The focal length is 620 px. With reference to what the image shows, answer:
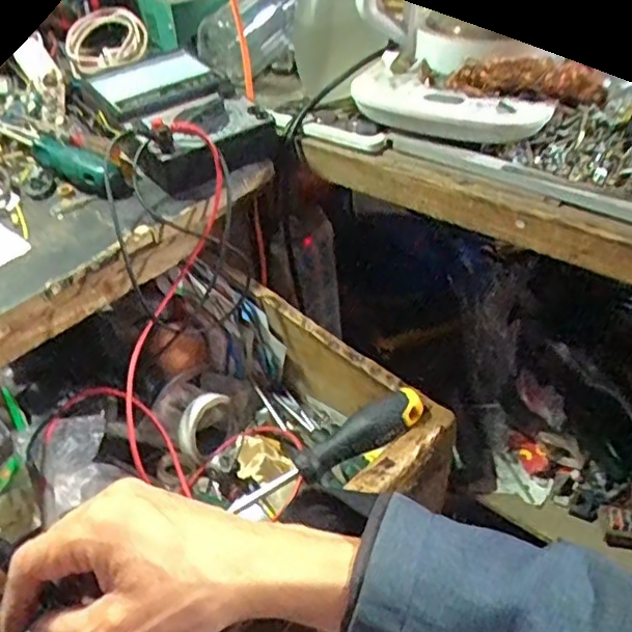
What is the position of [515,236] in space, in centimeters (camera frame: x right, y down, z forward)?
(14.7, -5.9, 46.2)

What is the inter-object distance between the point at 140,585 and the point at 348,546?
105 millimetres

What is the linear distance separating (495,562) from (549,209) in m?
0.247

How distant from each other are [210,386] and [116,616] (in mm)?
273

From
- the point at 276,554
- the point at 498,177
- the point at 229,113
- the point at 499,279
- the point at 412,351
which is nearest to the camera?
the point at 276,554

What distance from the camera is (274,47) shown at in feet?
2.165

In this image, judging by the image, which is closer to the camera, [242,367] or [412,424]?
[412,424]

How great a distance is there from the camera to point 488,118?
480mm

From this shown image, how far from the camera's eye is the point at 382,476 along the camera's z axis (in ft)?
1.308

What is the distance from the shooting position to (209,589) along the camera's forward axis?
0.301 metres

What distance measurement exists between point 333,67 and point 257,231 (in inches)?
6.59

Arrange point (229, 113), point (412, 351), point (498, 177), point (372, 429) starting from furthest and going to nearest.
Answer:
point (412, 351) > point (229, 113) > point (498, 177) > point (372, 429)

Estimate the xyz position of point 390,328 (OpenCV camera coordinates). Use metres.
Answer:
(0.095, 0.016, 0.793)

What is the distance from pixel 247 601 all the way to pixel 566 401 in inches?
20.84

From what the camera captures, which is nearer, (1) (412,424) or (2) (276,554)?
(2) (276,554)

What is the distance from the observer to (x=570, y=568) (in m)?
0.324

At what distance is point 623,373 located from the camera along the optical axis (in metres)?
0.704

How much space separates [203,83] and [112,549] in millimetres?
401

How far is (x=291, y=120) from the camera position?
0.555 meters

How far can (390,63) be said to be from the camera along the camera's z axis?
0.542m

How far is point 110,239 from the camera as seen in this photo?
0.459 metres

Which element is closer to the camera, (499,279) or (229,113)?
(229,113)

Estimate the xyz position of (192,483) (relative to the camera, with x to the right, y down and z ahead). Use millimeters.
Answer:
(-101, 137, 511)
